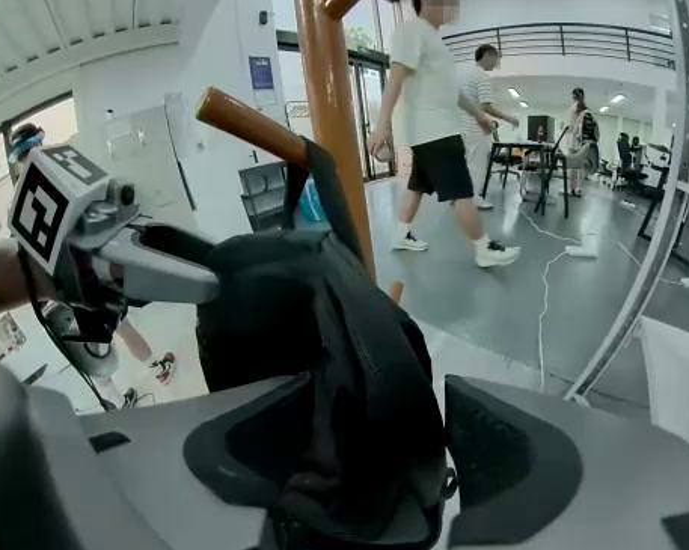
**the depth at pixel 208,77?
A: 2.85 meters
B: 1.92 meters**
B

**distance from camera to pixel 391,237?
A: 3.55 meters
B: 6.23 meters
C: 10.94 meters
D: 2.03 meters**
D

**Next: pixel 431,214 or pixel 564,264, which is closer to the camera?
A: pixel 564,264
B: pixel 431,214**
A

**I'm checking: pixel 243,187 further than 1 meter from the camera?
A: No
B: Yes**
B

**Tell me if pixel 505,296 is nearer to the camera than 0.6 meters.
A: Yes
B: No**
B

